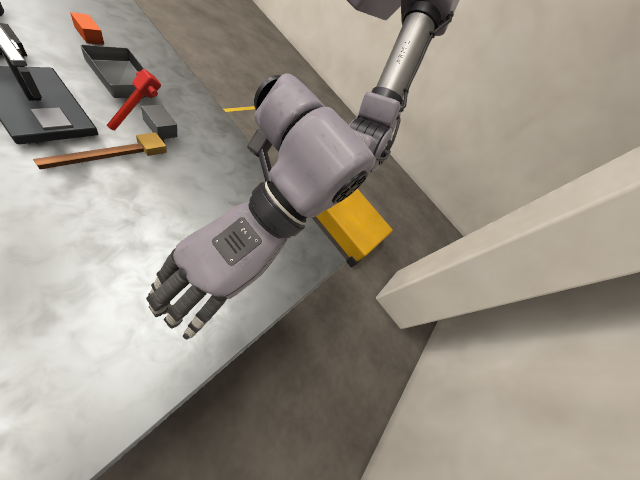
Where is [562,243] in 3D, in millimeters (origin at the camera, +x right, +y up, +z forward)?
(1052, -15, 1013)

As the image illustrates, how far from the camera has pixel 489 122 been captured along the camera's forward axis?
2.45 m

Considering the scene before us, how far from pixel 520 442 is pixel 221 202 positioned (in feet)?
4.81

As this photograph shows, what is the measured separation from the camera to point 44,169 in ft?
1.84

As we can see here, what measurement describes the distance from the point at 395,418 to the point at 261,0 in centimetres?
533.4

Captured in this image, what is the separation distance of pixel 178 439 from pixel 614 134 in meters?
3.72

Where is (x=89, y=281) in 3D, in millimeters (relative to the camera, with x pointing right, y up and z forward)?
(-495, -89, 502)

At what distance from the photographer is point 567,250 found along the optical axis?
1012 millimetres

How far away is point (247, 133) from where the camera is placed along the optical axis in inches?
85.72

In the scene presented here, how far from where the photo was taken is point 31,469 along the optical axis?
1.196 ft

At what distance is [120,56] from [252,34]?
311.9 cm

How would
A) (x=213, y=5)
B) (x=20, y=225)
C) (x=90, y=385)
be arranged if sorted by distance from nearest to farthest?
(x=90, y=385)
(x=20, y=225)
(x=213, y=5)

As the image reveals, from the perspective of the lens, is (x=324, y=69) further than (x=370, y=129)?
Yes

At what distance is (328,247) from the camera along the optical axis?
84.7cm

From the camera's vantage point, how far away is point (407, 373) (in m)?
1.75

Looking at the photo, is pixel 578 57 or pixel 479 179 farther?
pixel 479 179

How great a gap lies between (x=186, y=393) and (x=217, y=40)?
350.9cm

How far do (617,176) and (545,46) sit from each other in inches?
75.25

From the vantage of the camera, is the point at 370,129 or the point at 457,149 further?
the point at 457,149

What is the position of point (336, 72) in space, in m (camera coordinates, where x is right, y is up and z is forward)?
(0.230, 2.337, 3.257)

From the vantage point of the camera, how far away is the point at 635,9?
167.6 cm

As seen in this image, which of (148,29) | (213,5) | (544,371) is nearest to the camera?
(148,29)

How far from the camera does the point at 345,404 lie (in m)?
1.45
